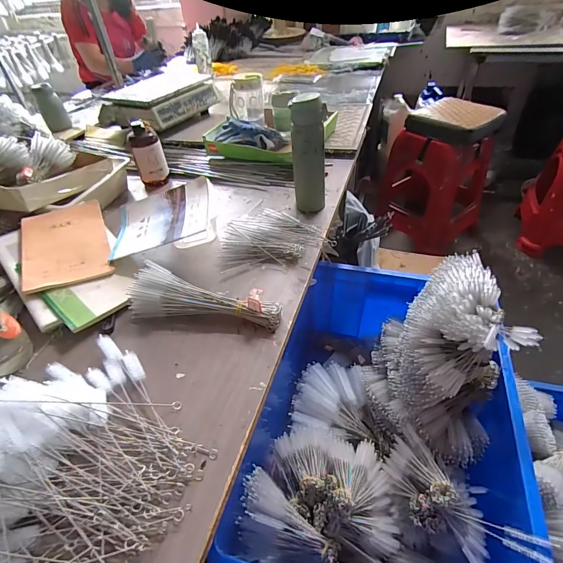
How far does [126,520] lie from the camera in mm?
344

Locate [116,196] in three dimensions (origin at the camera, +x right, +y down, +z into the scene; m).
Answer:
(-0.401, -0.208, 0.855)

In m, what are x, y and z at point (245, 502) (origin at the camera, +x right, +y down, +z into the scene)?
(-0.053, 0.324, 0.514)

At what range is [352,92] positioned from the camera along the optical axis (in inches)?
50.73

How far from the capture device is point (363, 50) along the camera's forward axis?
1692mm

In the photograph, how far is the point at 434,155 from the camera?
4.571 ft

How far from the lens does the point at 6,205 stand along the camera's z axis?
84.2cm

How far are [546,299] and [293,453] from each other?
4.327 ft

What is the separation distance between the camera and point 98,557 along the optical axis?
0.321m

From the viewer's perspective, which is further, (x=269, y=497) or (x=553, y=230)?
(x=553, y=230)

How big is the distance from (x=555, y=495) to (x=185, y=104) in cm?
132.5

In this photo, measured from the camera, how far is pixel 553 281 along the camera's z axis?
143.4cm

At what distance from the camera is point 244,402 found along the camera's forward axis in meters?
0.446

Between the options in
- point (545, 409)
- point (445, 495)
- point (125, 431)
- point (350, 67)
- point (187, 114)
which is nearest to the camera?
point (125, 431)

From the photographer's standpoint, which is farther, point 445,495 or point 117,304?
point 117,304

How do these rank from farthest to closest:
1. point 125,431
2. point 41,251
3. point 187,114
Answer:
1. point 187,114
2. point 41,251
3. point 125,431

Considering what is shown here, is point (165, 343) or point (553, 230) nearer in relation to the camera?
point (165, 343)

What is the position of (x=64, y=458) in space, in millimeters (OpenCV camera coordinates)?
(-236, 192, 380)

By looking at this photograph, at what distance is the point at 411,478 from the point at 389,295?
0.402m

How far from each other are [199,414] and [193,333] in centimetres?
13.3

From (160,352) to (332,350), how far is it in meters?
0.537

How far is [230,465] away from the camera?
0.388 m

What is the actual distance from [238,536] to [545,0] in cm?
247.8
